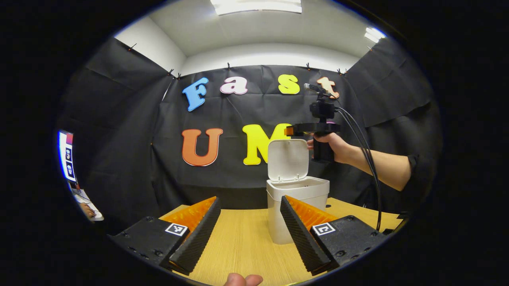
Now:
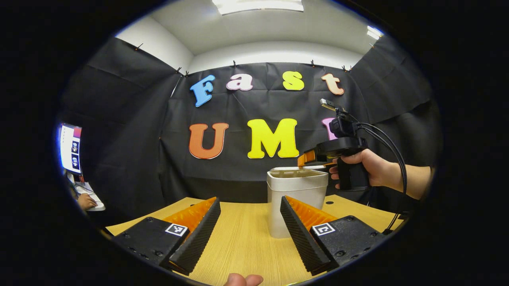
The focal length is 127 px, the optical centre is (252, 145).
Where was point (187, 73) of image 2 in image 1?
[179, 75]
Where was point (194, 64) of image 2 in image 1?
[187, 66]
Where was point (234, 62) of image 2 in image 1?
[228, 65]
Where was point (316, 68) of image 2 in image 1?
[312, 72]
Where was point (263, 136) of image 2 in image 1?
[259, 142]
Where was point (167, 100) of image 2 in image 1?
[158, 104]
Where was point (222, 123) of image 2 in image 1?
[216, 129]
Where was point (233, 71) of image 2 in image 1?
[227, 73]
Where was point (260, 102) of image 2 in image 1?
[255, 107]
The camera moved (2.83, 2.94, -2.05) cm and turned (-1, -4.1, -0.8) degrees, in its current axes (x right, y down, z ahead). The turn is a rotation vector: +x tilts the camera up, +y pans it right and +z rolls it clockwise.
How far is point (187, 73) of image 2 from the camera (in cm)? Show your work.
Match in image 1: (179, 75)
Lens distortion: too large to triangulate
Depth ≈ 100.3 cm
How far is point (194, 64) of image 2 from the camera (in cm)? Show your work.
Match in image 1: (187, 66)
Lens distortion: too large to triangulate
Depth ≈ 131.5 cm
